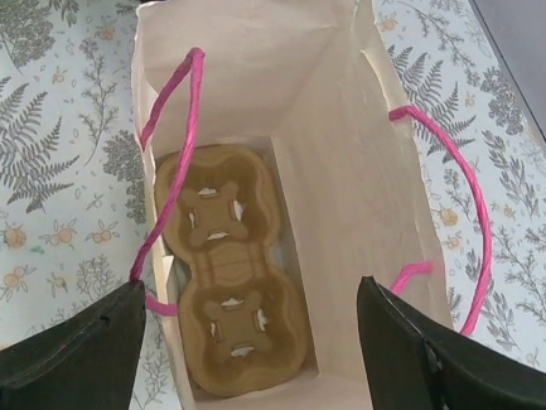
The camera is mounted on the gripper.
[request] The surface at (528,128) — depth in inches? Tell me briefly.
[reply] Roughly 22.3 in from the viewpoint.
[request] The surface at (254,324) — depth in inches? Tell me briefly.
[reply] Roughly 17.6 in from the viewpoint.
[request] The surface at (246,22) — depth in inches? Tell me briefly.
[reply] Roughly 10.3 in from the viewpoint.
